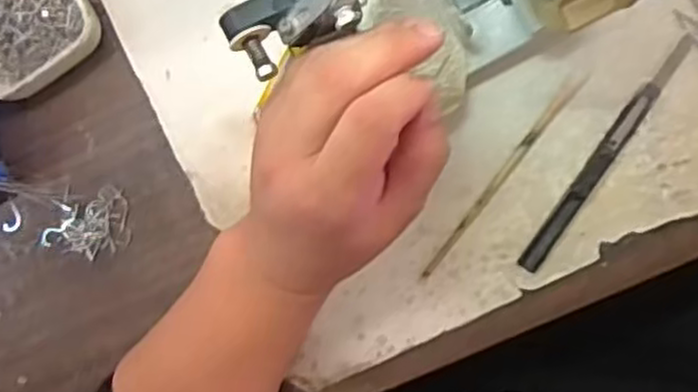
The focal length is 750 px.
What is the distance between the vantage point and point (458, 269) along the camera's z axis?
0.435 m

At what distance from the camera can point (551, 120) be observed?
0.432 metres

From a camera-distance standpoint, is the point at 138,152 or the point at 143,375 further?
the point at 138,152

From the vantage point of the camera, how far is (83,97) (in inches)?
18.24

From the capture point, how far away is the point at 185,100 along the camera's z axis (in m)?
0.450

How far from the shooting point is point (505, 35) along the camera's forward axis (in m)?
0.417

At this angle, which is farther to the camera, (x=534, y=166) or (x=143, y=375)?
(x=534, y=166)

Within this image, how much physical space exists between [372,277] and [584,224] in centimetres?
12.6

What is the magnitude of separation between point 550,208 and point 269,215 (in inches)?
7.25

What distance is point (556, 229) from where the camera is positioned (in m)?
0.428

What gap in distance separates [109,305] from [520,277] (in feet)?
0.815

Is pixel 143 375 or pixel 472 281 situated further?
pixel 472 281

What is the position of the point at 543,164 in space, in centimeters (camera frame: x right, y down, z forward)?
(11.3, -1.8, 43.3)

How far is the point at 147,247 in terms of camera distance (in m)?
0.457

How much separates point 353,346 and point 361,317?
0.017 meters

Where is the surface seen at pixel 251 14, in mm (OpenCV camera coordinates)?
(-42, -78, 322)

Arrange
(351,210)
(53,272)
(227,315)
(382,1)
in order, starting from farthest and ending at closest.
(53,272) → (382,1) → (227,315) → (351,210)

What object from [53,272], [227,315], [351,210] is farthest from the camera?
[53,272]

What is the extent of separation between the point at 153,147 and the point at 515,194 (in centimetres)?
22.0

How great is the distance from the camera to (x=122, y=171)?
0.463m

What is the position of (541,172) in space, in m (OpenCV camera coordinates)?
(0.112, -0.014, 0.433)

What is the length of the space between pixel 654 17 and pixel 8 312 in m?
0.427

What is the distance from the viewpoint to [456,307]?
434mm
